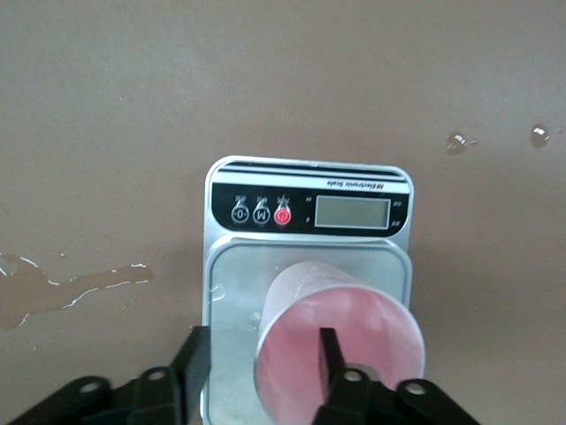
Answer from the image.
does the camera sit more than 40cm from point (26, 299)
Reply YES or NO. NO.
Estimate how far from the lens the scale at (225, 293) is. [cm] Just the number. 22.9
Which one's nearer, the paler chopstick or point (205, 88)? Paler chopstick not visible.
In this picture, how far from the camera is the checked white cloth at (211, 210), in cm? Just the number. No checked white cloth in this image.
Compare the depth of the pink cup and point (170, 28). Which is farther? point (170, 28)
